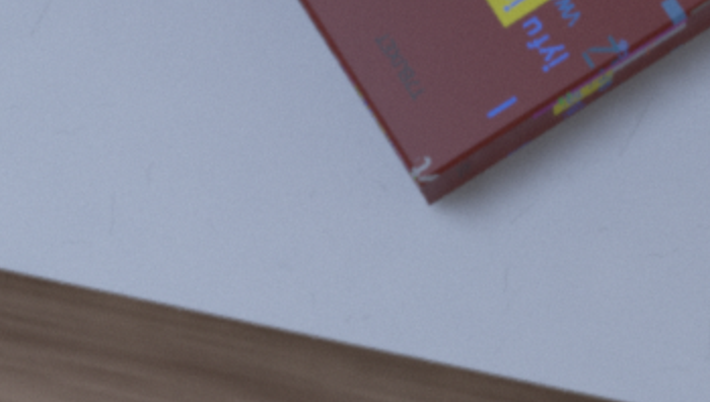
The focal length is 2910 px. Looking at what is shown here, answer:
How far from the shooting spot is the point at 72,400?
53.6 centimetres

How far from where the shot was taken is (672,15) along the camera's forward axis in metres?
0.398

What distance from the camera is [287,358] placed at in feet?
1.750

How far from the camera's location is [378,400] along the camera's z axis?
0.531 metres

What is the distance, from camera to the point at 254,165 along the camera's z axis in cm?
42.4

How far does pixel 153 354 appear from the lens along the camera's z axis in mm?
535
